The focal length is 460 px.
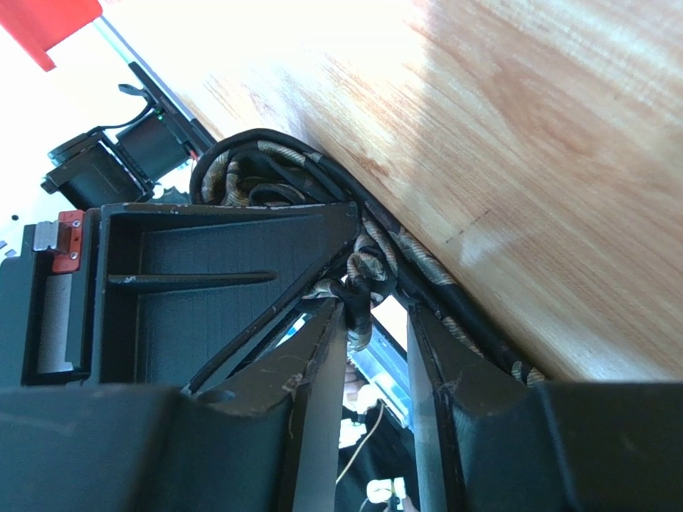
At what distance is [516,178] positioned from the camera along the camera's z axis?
0.077 metres

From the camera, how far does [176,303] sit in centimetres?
15.2

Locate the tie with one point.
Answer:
[362, 267]

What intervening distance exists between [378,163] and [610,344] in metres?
0.074

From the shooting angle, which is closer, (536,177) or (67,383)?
(536,177)

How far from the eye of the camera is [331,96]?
0.407 feet

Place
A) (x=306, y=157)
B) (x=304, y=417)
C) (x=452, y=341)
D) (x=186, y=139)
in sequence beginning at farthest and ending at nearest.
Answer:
1. (x=186, y=139)
2. (x=306, y=157)
3. (x=452, y=341)
4. (x=304, y=417)

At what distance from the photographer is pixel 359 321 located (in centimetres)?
14.8

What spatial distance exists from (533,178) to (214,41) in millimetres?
161

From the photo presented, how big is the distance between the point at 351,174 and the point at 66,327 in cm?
9.7

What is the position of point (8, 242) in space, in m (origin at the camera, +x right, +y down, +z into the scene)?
(-0.287, -0.012, 0.419)

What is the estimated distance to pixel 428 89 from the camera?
3.25 inches

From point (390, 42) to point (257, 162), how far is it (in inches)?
3.99

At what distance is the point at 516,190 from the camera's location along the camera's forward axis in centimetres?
8.0

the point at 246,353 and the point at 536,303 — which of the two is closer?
the point at 536,303

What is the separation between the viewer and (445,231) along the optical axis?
12.0cm

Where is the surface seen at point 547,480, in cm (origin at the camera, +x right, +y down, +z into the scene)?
(1.5, 1.6, 3.2)

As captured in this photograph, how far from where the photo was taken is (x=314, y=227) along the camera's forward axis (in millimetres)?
157
